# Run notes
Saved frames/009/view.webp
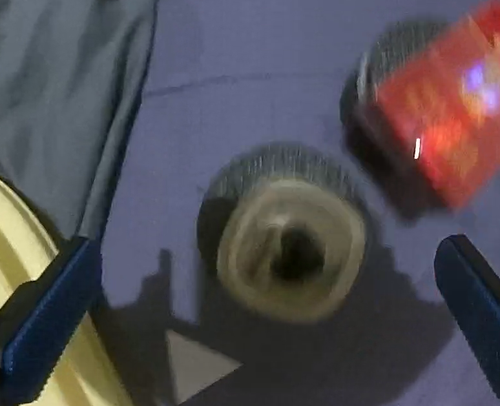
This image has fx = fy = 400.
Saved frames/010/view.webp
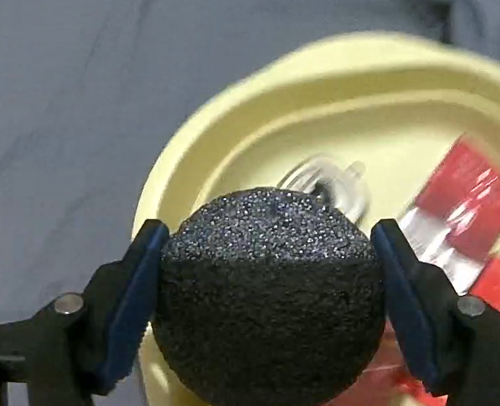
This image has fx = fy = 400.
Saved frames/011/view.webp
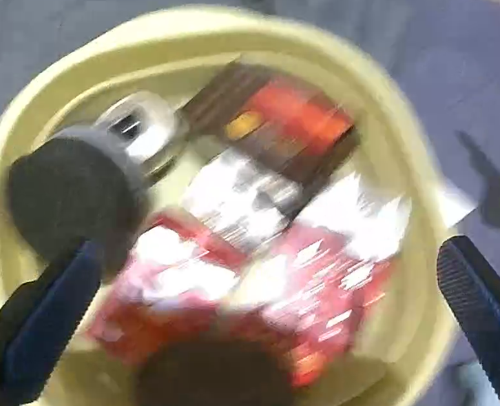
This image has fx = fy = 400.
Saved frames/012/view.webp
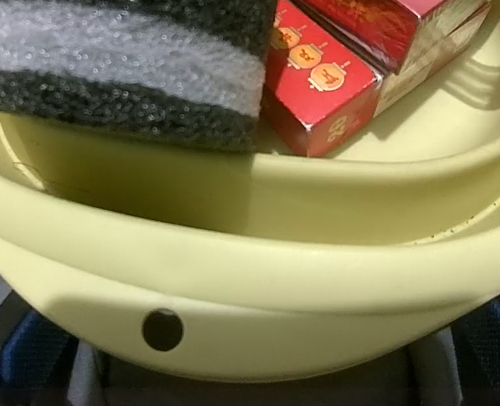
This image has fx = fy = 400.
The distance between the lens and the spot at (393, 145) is 106 millimetres.
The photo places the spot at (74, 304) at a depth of 63 millimetres.
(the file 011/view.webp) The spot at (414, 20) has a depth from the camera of 291 millimetres.
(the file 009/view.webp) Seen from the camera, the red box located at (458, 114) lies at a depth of 127 millimetres.
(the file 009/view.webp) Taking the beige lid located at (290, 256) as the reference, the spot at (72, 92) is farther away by 67 millimetres.
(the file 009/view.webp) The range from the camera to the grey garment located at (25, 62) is 179 millimetres.
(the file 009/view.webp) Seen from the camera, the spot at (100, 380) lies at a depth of 148 millimetres.
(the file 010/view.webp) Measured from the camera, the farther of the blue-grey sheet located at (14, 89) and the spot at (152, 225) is the blue-grey sheet located at (14, 89).
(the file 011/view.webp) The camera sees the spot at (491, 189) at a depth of 263 millimetres.
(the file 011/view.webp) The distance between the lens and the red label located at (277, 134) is 193 millimetres.
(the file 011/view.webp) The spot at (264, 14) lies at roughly 249 millimetres from the camera.
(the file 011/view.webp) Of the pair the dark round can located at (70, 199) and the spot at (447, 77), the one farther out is the spot at (447, 77).
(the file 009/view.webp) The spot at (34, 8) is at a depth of 184 millimetres.
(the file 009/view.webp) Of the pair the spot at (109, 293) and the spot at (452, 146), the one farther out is the spot at (109, 293).
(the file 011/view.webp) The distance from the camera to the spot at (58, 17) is 242 millimetres.
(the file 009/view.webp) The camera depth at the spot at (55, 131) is 177 millimetres.
